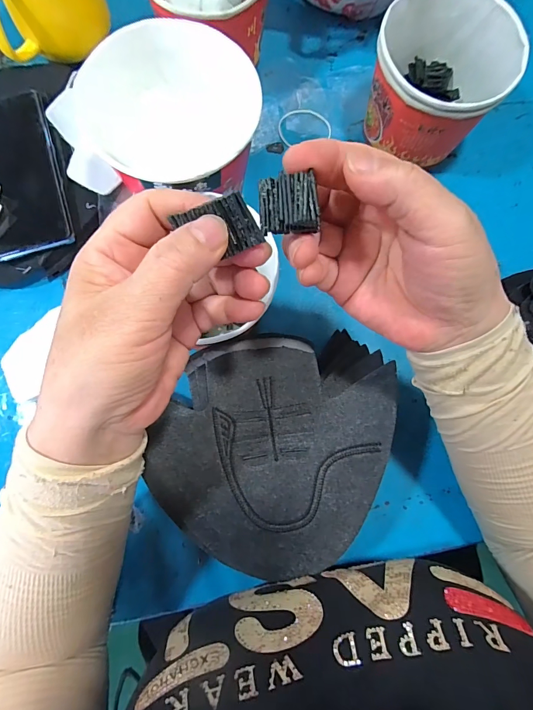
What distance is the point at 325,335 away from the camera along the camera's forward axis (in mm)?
332

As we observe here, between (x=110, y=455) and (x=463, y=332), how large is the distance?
0.639 feet

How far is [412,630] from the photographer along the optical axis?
0.190m

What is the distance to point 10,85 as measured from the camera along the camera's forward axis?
34.8 cm

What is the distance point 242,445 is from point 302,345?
8.9cm

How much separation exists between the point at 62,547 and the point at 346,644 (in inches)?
6.38

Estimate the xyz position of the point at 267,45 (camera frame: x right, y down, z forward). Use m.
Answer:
(0.001, -0.337, 0.395)

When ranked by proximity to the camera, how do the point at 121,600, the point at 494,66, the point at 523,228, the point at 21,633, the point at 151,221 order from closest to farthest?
the point at 151,221
the point at 21,633
the point at 121,600
the point at 494,66
the point at 523,228

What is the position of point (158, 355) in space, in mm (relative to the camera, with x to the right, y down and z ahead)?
(-47, 0, 154)

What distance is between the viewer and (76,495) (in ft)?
0.579

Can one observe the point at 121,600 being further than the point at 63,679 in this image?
Yes

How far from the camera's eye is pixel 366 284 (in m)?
0.206

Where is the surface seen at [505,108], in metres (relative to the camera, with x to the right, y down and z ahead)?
(0.257, -0.264, 0.392)

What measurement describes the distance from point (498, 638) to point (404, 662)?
0.051m

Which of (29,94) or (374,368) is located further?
(29,94)

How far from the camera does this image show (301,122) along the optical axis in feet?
1.257

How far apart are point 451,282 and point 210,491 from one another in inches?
7.99

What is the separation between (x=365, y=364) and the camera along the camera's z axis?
27.6cm

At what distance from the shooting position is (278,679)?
0.178 meters

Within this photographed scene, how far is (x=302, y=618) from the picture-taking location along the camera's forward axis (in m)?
0.206

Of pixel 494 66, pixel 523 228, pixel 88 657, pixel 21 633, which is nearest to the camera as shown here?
pixel 21 633

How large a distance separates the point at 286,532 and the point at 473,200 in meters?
0.371

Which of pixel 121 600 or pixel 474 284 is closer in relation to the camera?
pixel 474 284
